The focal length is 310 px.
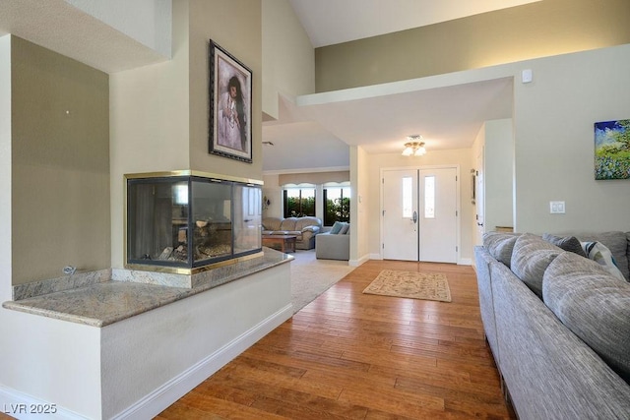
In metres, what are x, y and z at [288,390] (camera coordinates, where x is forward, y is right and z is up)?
(1.85, -0.16, -1.08)

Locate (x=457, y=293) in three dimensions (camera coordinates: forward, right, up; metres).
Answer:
(3.87, 1.79, -1.05)

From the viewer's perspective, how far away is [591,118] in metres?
2.69

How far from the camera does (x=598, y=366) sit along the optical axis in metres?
0.71

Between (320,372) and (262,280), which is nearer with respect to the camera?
(320,372)

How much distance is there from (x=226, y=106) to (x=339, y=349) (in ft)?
6.73

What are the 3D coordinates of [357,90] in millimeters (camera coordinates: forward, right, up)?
(3365, 468, 1314)

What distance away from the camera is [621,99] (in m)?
2.63

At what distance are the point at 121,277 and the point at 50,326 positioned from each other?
58 cm

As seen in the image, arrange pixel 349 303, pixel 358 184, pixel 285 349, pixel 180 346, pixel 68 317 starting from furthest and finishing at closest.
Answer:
pixel 358 184 > pixel 349 303 > pixel 285 349 > pixel 180 346 > pixel 68 317

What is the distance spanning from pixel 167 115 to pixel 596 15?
4.24 metres

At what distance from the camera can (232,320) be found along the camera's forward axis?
7.44 feet

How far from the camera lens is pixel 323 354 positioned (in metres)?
2.29

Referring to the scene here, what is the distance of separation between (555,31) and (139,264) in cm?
455

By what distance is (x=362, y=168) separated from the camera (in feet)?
19.7

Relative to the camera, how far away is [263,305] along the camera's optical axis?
263 cm

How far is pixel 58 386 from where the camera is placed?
1520 mm

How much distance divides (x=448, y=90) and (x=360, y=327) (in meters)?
2.47

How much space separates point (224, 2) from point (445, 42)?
9.12 feet

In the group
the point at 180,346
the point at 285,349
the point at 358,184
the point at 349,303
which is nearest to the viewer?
the point at 180,346

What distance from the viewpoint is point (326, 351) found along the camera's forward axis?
2.34 m

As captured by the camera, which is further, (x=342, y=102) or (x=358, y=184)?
(x=358, y=184)
